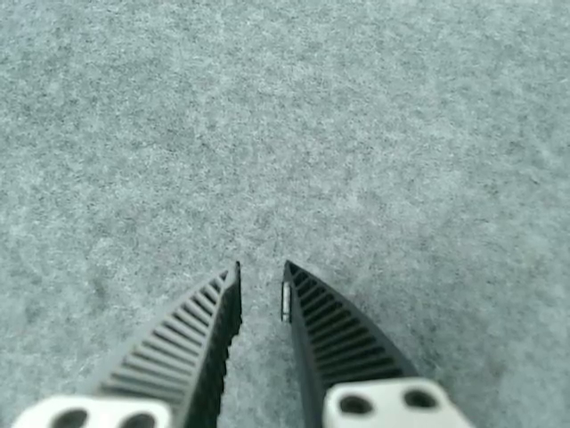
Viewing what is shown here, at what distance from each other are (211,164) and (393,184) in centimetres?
8.7

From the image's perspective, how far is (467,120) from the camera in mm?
212

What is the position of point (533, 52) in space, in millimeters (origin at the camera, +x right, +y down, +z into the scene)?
(147, -96, 236)

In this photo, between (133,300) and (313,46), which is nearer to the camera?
(133,300)

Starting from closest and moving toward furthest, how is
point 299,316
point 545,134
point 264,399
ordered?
point 299,316 < point 264,399 < point 545,134

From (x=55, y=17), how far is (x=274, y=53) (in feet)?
0.410

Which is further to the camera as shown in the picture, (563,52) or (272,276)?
(563,52)

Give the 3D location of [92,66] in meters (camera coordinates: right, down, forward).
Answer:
(-0.101, -0.079, 0.214)

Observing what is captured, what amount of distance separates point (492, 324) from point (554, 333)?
2.5 centimetres

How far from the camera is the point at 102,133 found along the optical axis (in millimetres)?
197

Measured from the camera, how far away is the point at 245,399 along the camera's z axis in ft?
0.512

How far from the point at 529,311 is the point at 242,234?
0.416ft

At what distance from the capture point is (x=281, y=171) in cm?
19.2

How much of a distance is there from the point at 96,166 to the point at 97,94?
43 mm

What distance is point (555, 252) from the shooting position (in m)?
0.183

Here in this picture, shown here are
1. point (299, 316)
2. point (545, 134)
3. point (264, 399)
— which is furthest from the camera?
point (545, 134)

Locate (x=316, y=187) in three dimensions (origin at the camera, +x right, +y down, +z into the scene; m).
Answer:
(0.016, -0.013, 0.190)

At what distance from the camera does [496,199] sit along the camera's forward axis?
0.195 metres

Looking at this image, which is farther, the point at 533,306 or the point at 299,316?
the point at 533,306

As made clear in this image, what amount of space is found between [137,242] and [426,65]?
0.179 meters

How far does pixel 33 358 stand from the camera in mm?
159

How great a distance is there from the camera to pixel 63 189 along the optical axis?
0.606ft

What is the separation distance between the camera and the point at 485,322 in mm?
172
